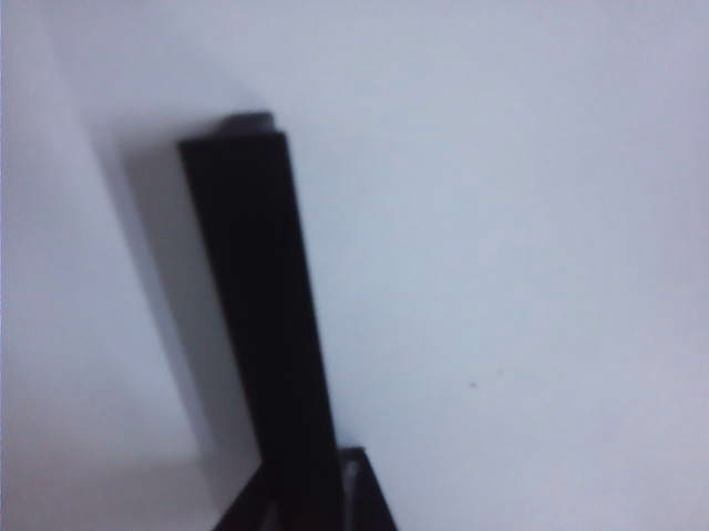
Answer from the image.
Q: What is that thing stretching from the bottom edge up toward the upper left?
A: It looks like a long, straight black bar with a squared-off end.
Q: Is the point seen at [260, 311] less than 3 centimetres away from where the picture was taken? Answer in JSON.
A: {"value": false}
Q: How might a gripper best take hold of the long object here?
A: Across its narrow sides
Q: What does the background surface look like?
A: Plain, pale and mostly smooth
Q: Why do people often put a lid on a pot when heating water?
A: A lid traps heat, so the water boils sooner.
